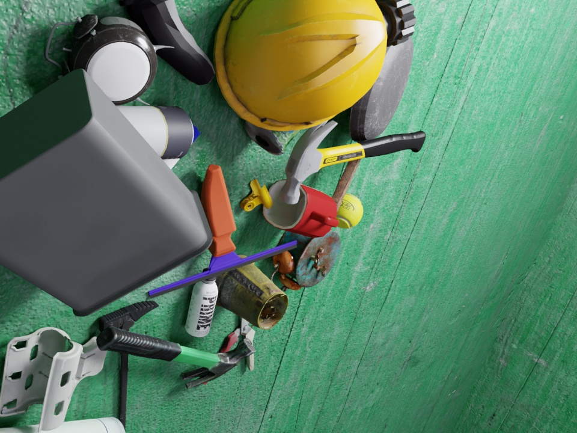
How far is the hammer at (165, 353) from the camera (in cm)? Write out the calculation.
Opposite edges: (96, 341), (253, 353)
Real size parallel to the image plane ≈ 24.6 cm
Size in pixels = √((253 − 96)² + (353 − 341)²) = 157 px
Focal length ≈ 550 px
Depth = focal length × real size ÷ size in pixels = 550 × 24.6 ÷ 157 = 86.2 cm
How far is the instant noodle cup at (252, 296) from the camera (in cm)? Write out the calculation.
Opposite edges: (224, 273), (276, 324)
Real size parallel to the image plane ≈ 12.0 cm
Size in pixels = √((276 − 224)² + (324 − 273)²) = 73 px
Depth = focal length × real size ÷ size in pixels = 550 × 12.0 ÷ 73 = 90.4 cm
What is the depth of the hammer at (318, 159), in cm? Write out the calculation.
Opposite edges: (281, 195), (425, 133)
Real size parallel to the image plane ≈ 25.1 cm
Size in pixels = √((425 − 281)² + (195 − 133)²) = 157 px
Depth = focal length × real size ÷ size in pixels = 550 × 25.1 ÷ 157 = 87.9 cm
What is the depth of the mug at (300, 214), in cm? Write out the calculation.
Opposite edges: (268, 191), (337, 211)
Real size parallel to the image plane ≈ 11.8 cm
Size in pixels = √((337 − 268)² + (211 − 191)²) = 72 px
Depth = focal length × real size ÷ size in pixels = 550 × 11.8 ÷ 72 = 90.1 cm
